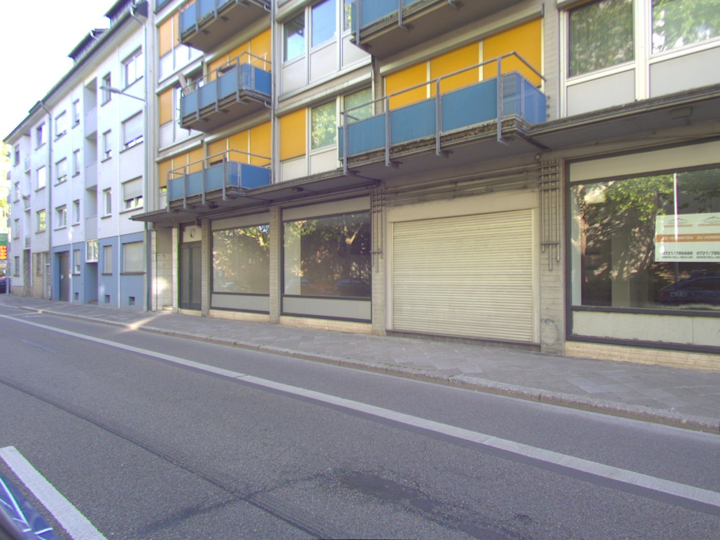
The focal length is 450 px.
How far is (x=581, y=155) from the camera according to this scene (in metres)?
7.68

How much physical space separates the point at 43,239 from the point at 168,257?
17.5 meters

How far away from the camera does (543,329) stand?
316 inches

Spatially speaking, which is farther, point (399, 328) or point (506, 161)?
point (399, 328)

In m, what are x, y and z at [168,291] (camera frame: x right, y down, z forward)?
(-8.02, 0.87, 18.87)

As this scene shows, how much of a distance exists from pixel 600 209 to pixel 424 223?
18.4 feet

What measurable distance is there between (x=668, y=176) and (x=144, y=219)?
54.5 feet

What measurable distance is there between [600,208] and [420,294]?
600cm

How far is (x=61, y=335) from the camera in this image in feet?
41.9

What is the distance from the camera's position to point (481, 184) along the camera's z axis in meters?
8.86

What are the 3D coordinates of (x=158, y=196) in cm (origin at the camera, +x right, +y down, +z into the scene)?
(-832, -294, 1863)

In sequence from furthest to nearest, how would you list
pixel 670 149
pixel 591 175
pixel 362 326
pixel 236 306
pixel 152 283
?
pixel 152 283, pixel 236 306, pixel 362 326, pixel 591 175, pixel 670 149

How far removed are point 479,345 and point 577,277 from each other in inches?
86.7

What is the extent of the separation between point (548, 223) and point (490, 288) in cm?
164

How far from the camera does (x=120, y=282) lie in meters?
21.1

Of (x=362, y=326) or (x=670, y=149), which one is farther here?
(x=362, y=326)

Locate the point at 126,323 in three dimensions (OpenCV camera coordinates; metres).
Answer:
(-7.97, 1.77, 15.40)

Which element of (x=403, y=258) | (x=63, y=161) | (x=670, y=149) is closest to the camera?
(x=670, y=149)

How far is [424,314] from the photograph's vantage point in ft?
32.0

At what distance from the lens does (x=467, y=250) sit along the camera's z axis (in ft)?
29.9

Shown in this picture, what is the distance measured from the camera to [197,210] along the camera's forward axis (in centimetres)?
1481

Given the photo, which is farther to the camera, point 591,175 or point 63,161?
point 63,161

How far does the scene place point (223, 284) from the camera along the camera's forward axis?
53.2 ft
